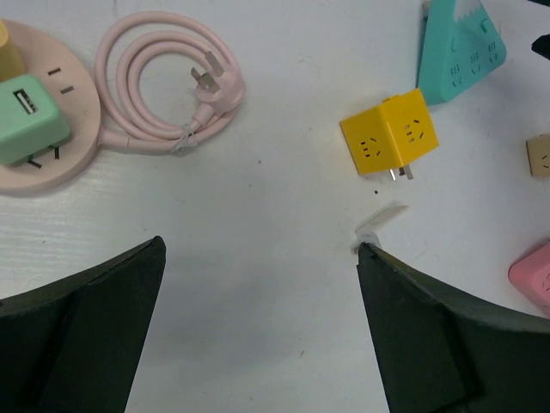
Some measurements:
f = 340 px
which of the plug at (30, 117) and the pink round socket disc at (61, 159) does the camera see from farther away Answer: pink round socket disc
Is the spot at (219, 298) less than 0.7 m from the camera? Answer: Yes.
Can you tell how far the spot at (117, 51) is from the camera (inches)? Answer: 9.8
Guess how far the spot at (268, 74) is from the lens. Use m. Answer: 0.305
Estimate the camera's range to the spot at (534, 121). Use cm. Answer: 50.6
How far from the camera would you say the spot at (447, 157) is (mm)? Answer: 412
